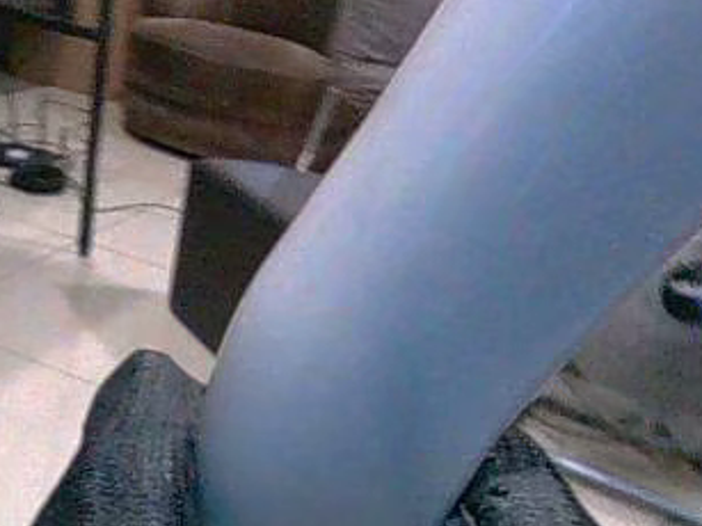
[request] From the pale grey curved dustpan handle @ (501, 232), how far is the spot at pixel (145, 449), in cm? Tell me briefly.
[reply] Approximately 3.4cm.
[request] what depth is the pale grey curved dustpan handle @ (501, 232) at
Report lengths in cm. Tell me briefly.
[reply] 6.6cm.
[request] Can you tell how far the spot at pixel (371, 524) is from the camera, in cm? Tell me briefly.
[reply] It's roughly 6.8cm from the lens.
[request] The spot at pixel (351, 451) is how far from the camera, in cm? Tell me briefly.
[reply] The spot at pixel (351, 451) sits about 6.7cm away.
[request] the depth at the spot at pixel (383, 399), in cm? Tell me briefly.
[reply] Roughly 6.6cm.
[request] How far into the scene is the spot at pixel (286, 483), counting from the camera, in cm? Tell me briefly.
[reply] I'd estimate 6.8cm.
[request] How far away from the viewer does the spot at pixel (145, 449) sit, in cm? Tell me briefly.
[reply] The camera is 7.6cm from the spot at pixel (145, 449).
